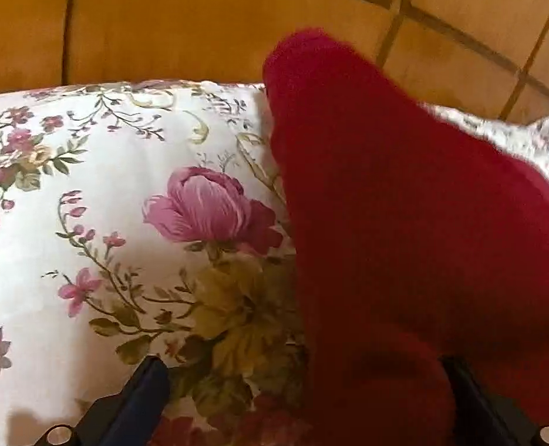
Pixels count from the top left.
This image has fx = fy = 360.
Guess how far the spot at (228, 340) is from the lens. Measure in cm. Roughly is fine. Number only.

13

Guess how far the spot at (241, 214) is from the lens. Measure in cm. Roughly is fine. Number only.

19

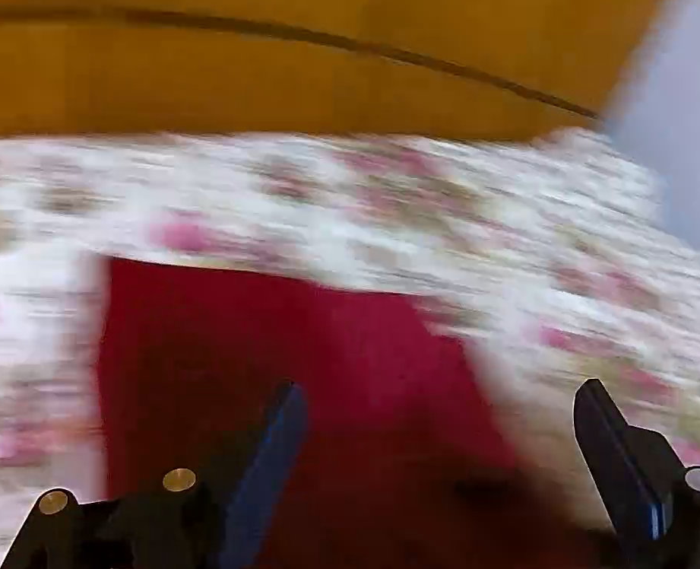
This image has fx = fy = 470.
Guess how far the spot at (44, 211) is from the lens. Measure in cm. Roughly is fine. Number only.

36

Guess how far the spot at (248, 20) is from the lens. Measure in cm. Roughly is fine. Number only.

53

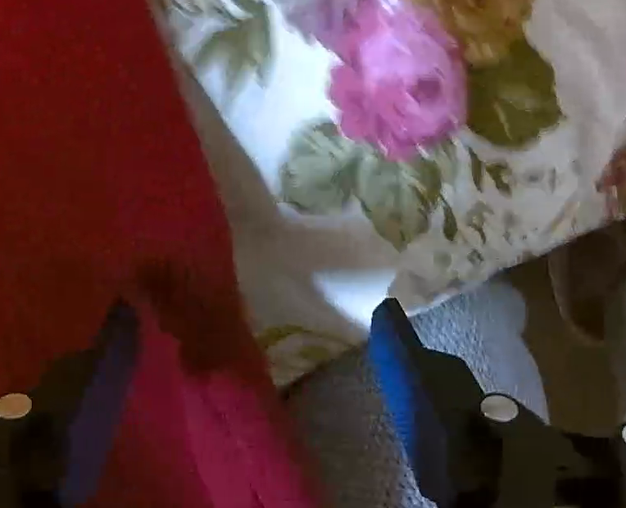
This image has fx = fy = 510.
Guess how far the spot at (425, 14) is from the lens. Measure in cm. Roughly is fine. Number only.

12

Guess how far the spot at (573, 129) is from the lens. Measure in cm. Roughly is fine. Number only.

13

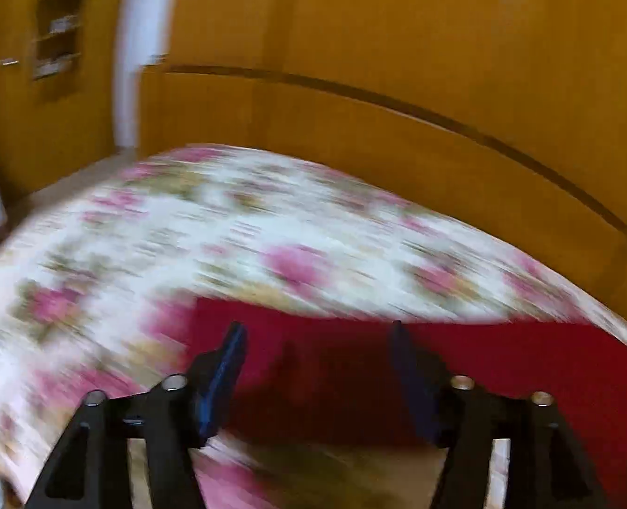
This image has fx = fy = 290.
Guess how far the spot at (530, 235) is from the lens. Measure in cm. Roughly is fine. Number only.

42

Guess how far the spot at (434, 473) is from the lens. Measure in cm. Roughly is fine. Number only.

14

